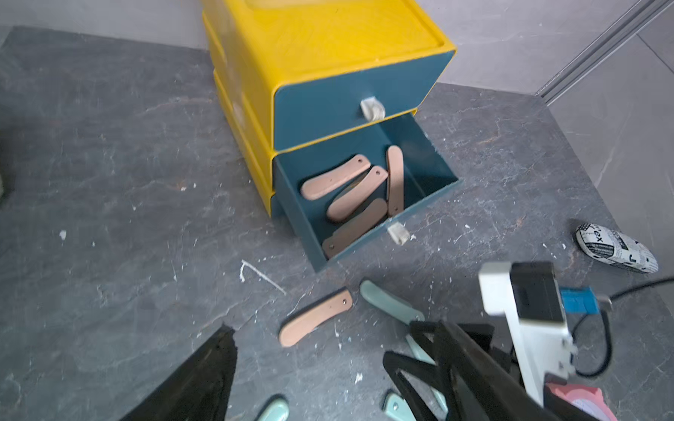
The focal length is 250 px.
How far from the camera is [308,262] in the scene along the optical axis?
13.69 inches

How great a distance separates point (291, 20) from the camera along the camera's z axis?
0.618 feet

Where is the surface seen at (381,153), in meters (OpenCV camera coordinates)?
(0.061, -0.074, 0.344)

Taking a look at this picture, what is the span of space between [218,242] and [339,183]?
173 millimetres

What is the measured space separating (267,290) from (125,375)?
15.2 centimetres

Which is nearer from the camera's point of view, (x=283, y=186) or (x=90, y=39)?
(x=283, y=186)

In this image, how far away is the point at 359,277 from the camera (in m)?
0.357

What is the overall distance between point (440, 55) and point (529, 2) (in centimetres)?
44.2

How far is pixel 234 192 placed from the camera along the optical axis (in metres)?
0.359

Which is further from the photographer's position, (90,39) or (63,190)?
(90,39)

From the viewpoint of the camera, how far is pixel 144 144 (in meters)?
0.355

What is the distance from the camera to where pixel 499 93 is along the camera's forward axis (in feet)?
2.036

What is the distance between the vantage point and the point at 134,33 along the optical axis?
0.417m

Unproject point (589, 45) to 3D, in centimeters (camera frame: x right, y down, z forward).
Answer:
(58.8, -36.0, 57.2)

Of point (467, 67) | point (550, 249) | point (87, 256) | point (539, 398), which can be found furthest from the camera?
point (467, 67)

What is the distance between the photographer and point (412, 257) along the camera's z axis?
38.7 cm

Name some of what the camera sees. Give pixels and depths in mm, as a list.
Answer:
- pulled-out drawer (427, 166): 317 mm
